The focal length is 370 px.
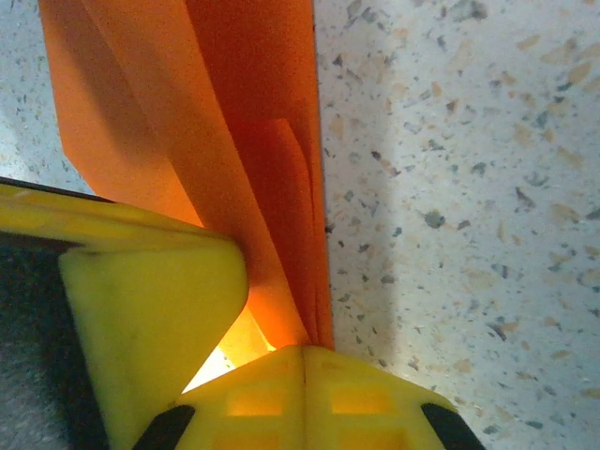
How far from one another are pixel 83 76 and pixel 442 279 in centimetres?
11.4

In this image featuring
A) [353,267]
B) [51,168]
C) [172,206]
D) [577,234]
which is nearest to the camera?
[577,234]

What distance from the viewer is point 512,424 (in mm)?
72

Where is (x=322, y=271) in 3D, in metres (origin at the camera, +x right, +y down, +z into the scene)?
(0.005, 0.010, 0.084)

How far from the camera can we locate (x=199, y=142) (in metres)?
0.090

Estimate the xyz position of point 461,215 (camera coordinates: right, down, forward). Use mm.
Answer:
(30, -3, 69)

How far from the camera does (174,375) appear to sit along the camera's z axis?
0.205 ft

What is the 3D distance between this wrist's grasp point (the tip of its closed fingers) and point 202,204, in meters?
0.049

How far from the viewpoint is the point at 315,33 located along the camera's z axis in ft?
0.247

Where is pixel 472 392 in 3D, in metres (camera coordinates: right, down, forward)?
(0.035, 0.034, 0.075)

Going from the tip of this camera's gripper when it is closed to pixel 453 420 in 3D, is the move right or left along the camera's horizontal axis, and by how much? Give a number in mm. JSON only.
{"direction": "right", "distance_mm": 23}

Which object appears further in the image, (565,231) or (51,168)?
(51,168)

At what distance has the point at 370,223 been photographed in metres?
0.078

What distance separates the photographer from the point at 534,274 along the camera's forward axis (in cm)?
6.5

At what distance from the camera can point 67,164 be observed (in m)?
0.126

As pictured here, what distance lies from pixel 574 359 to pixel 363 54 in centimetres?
6.9

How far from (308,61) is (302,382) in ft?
0.213

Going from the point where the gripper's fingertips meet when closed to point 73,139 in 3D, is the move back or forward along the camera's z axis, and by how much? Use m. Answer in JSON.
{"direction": "forward", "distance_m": 0.026}

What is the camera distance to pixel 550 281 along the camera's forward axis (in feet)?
0.211

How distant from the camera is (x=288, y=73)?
3.03 inches

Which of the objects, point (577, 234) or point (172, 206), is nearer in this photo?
point (577, 234)

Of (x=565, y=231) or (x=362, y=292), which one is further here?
(x=362, y=292)

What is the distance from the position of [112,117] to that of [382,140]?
0.080m

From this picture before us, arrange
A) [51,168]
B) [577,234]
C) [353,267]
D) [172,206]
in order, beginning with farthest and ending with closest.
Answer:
[51,168]
[172,206]
[353,267]
[577,234]

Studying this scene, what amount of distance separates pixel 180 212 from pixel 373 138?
0.187ft

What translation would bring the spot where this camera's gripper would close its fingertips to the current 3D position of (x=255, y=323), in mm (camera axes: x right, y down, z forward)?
(-13, -10, 2)

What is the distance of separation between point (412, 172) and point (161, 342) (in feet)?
0.180
